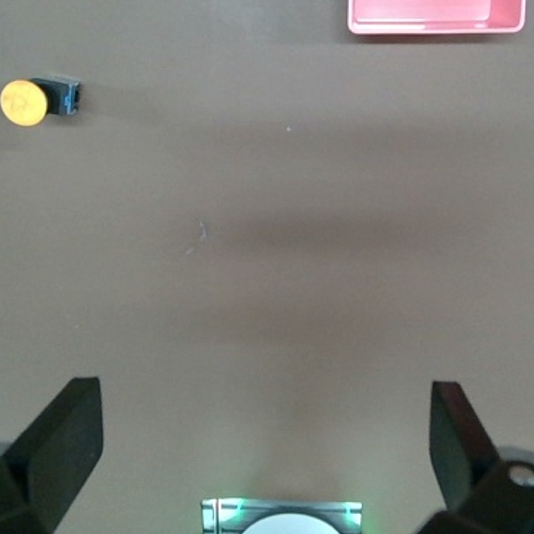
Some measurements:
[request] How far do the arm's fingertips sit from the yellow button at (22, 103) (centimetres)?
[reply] Approximately 41.4 cm.
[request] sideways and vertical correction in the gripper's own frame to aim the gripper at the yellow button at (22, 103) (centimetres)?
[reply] Left: 23.2 cm / up: 9.8 cm.
